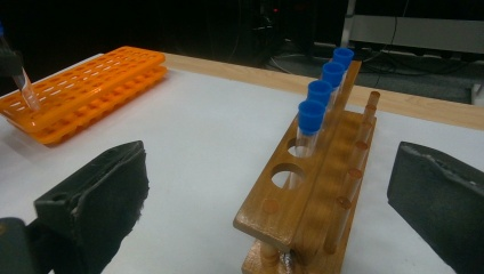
**Question:** Measure longest side of the blue cap at x=312, y=107.
**Answer:** 2.1 cm.

